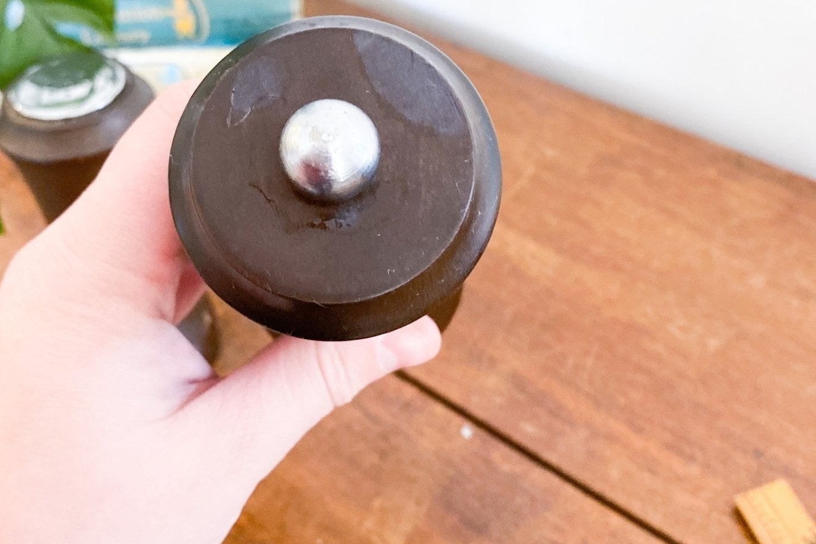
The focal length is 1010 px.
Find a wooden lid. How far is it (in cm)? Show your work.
Pixel: (360, 229)
Endpoints: (174, 210), (496, 152)
Size in pixels = sqrt((496 - 174)^2 + (210 - 152)^2) = 327 px
True size ≈ 6.0 cm
Depth = focal length * true size / size in pixels = 1010 * 6.0 / 327 = 18.5 cm
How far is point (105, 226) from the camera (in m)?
0.227
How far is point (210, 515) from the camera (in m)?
0.221
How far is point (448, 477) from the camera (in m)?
0.273
